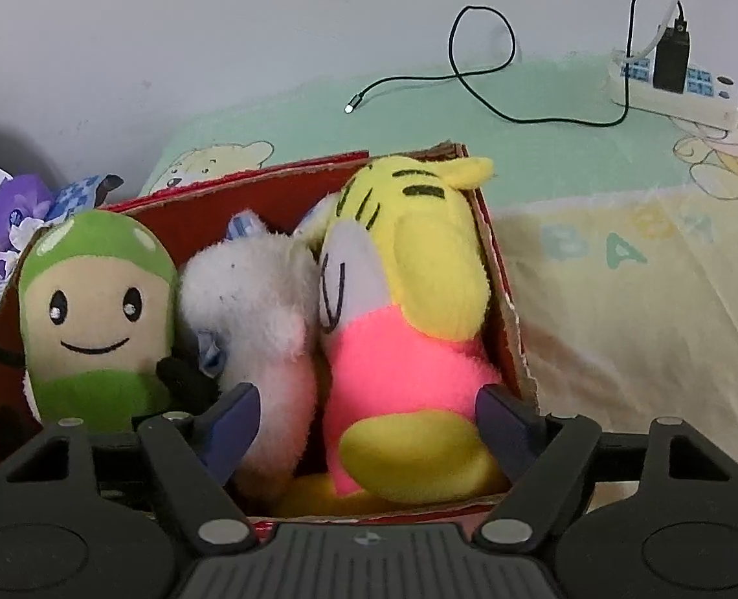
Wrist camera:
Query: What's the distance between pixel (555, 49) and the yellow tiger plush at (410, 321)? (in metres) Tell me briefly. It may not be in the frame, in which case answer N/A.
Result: It comes to 0.559 metres.
